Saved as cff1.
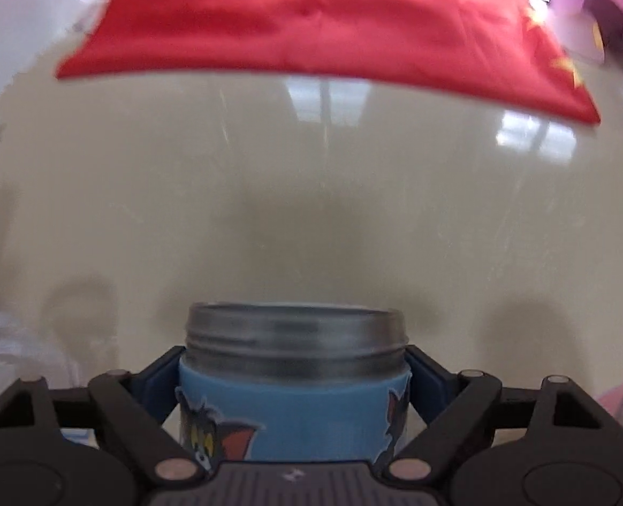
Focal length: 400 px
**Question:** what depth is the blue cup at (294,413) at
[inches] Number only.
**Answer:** 3.6

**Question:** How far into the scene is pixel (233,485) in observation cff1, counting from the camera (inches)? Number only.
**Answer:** 2.0

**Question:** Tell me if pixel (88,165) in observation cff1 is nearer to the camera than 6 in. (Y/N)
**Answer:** N

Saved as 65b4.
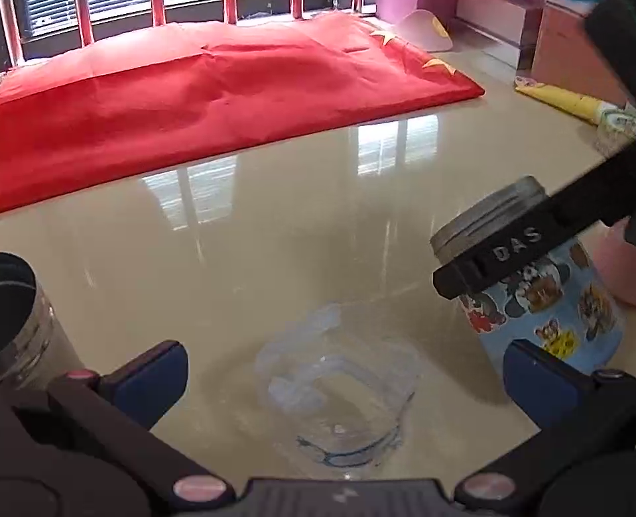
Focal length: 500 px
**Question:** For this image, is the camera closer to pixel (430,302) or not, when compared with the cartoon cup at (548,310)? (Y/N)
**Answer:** N

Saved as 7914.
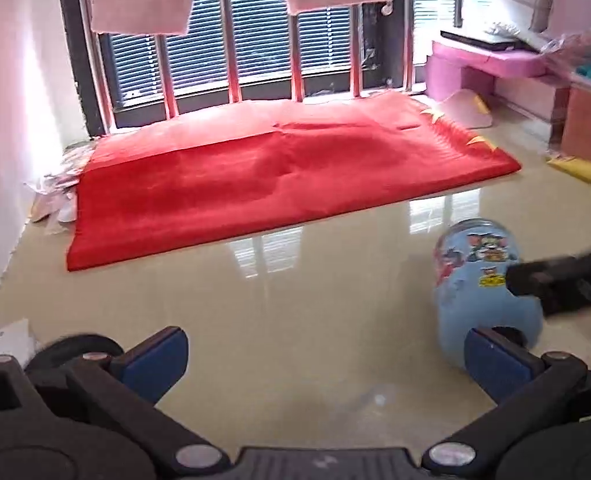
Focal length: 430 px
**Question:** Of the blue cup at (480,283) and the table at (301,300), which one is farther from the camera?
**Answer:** table

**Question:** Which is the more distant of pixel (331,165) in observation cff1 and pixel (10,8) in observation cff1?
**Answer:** pixel (10,8) in observation cff1

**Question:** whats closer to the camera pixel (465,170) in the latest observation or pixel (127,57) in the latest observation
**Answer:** pixel (465,170) in the latest observation

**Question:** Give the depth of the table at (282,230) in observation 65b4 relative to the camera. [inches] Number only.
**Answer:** 16.6

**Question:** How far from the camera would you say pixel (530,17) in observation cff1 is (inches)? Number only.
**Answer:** 17.4

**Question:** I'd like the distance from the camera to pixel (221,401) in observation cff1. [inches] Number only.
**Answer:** 3.7

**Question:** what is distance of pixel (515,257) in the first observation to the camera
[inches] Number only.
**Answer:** 10.0

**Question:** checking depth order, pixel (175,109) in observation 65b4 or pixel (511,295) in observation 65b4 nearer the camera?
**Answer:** pixel (511,295) in observation 65b4

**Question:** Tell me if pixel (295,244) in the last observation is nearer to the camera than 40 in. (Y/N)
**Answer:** Y

